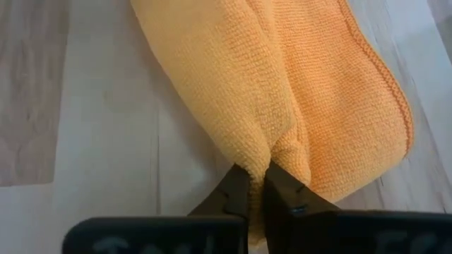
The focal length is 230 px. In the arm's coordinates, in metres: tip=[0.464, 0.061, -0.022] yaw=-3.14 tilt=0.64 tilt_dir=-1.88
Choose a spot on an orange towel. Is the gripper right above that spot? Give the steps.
Orange towel: pixel (272, 144)
Where the gripper would land: (249, 166)
Offset right in the picture ~ 0.006 m
Offset up in the picture ~ 0.008 m
Picture right, in the arm's axes = (cos(yaw), sin(yaw)) = (cos(-3.14), sin(-3.14)) = (-1.000, -0.002)
Picture up, in the arm's axes = (-sin(yaw), cos(yaw)) = (0.002, -1.000)
Move = offset right * picture right + offset up * picture up = 0.006 * (-1.000, -0.002) + 0.008 * (0.002, -1.000) = (-0.006, -0.008) m
Goal = tip + move = (0.464, 0.061) + (-0.006, -0.008) = (0.458, 0.053) m
Distance to move = sqrt((-0.006)**2 + (-0.008)**2) = 0.010 m
Lined up (within 0.02 m)? 0.010 < 0.02, so yes
